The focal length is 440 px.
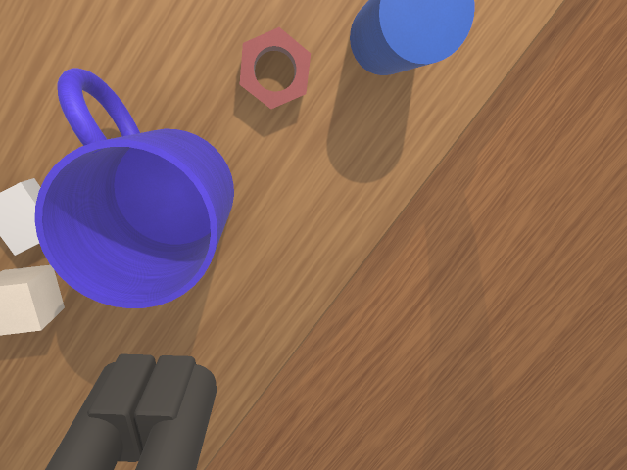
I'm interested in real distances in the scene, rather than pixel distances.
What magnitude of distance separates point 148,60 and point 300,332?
0.675 ft

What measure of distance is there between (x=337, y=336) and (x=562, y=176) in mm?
710

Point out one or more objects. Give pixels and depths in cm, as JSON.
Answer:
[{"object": "block", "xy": [19, 215], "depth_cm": 26.2}, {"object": "cube", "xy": [28, 299], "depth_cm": 26.1}, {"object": "cylinder", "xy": [409, 32], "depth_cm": 19.8}, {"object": "mug", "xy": [130, 205], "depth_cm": 27.8}, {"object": "nut", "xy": [280, 45], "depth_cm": 24.5}]

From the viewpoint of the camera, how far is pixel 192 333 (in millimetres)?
311

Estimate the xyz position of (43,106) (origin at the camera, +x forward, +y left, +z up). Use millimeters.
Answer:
(261, 162, 77)

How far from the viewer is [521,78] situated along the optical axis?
3.367ft

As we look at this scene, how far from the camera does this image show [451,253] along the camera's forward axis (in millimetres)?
1135

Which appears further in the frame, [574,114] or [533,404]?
[533,404]

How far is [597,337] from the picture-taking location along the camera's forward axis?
125.2 centimetres

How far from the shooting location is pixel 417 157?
0.291m

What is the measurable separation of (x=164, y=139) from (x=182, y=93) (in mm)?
70

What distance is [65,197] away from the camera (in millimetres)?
206

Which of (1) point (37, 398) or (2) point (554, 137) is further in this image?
(2) point (554, 137)

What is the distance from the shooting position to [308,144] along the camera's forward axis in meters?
0.282

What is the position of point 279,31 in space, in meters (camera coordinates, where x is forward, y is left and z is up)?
(0.243, 0.019, 0.114)

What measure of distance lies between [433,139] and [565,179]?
0.997 meters

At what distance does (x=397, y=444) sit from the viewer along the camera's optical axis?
1291 mm

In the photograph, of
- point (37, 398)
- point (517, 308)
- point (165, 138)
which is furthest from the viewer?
point (517, 308)
